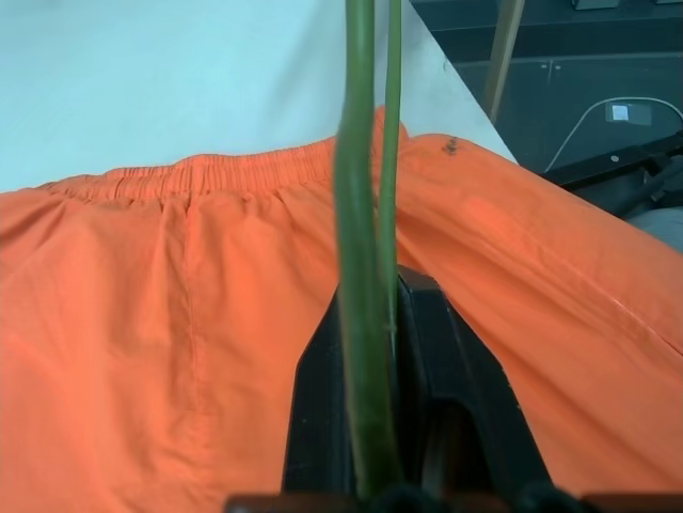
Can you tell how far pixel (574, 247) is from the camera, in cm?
18 cm.

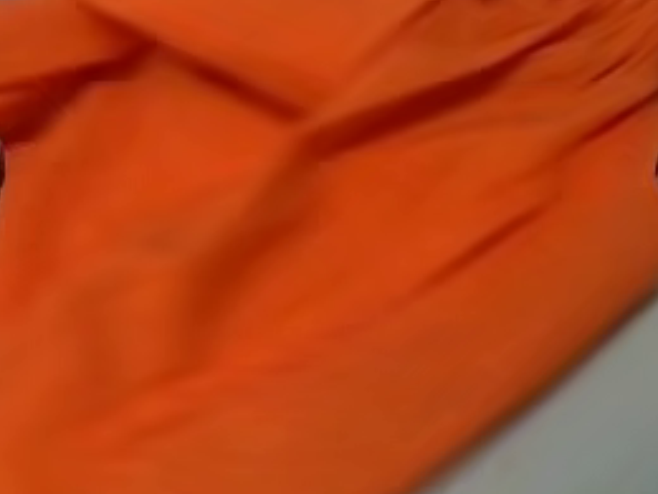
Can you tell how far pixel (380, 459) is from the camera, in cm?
24 cm.

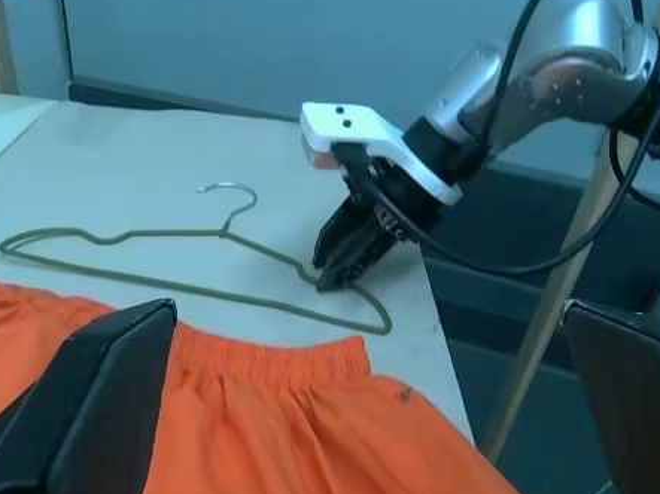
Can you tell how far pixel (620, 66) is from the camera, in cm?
35 cm.

